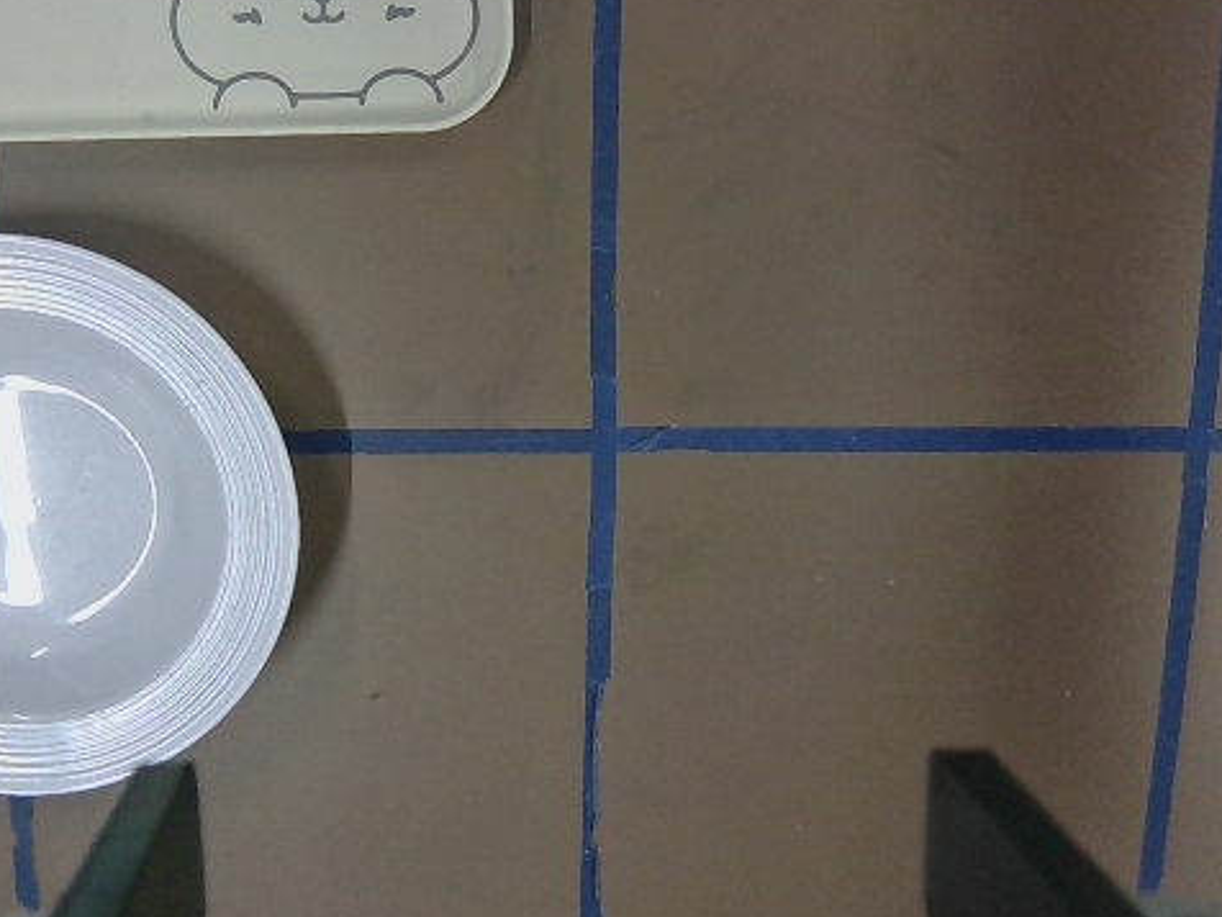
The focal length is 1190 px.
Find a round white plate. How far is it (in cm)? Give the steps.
Pixel: (8, 491)
Endpoints: (8, 237), (8, 792)
Apparent span = 792 - 237 = 555 px
True span ≈ 22.4 cm
Distance = focal length × true span / apparent span = 1190 × 22.4 / 555 = 48.0 cm
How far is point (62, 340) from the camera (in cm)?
45.6
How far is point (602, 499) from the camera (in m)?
0.482
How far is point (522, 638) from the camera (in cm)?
49.2
